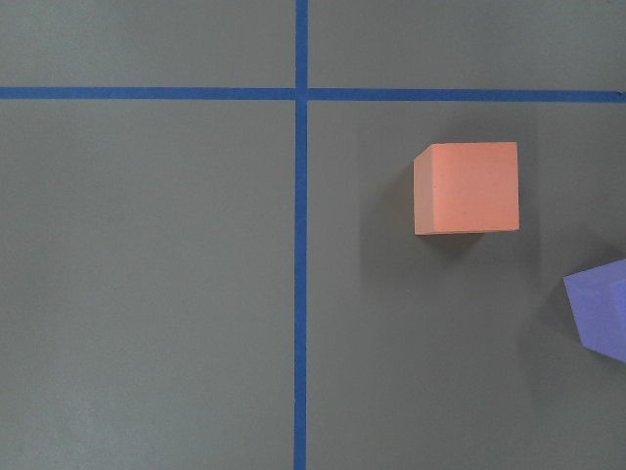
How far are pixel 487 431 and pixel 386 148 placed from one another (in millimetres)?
250

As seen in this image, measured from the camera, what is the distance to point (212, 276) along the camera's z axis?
37.6 cm

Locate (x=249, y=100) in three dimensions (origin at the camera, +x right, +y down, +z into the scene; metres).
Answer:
(-0.052, -0.113, 0.376)

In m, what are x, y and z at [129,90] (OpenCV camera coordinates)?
(-0.152, -0.121, 0.375)

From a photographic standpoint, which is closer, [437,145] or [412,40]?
[437,145]

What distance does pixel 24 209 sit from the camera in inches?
14.77

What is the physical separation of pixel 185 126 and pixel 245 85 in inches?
2.36

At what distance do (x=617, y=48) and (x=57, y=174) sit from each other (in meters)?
0.478

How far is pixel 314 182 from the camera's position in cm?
37.6

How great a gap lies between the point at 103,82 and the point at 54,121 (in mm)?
52

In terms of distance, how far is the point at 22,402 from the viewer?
1.231 feet

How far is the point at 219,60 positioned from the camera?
0.376 metres

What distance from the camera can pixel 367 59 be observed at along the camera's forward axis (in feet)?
1.234

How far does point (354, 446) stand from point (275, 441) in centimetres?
6.6

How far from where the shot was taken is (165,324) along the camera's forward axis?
0.375 metres

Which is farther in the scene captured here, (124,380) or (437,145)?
(124,380)

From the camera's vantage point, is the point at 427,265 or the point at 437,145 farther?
the point at 427,265

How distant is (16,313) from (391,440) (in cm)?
32.9

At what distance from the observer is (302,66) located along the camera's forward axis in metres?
0.376

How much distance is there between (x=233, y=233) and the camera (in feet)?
1.232

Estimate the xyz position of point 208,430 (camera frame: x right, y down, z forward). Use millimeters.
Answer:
(-86, 160, 376)
